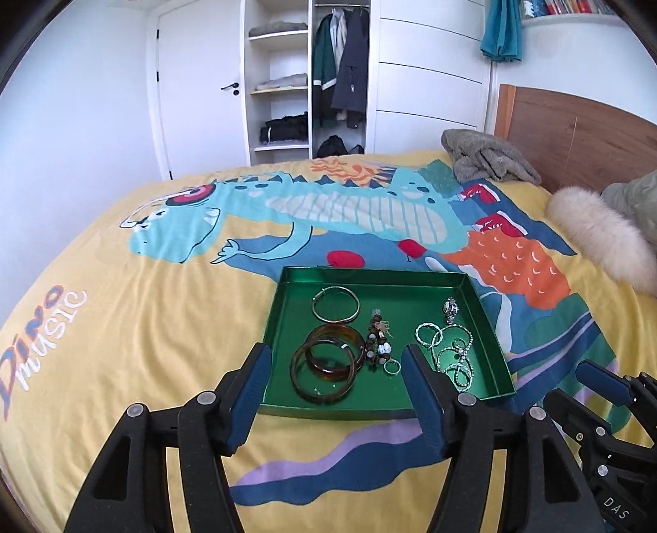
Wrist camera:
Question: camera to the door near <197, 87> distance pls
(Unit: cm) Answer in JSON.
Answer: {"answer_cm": 155.2}

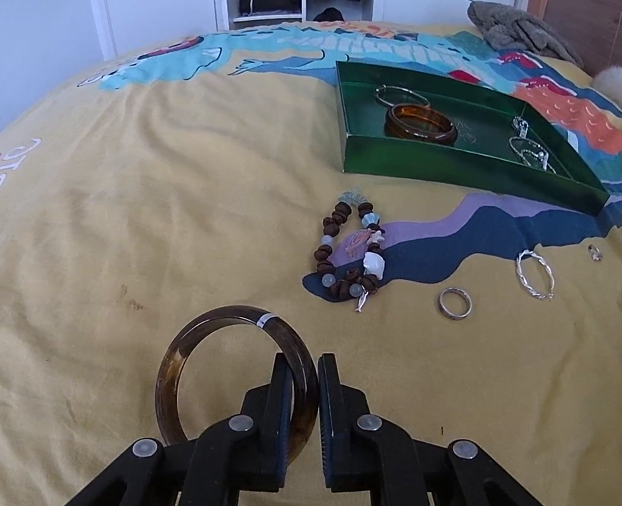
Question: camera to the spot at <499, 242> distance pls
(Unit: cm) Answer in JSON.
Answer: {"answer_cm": 19.6}

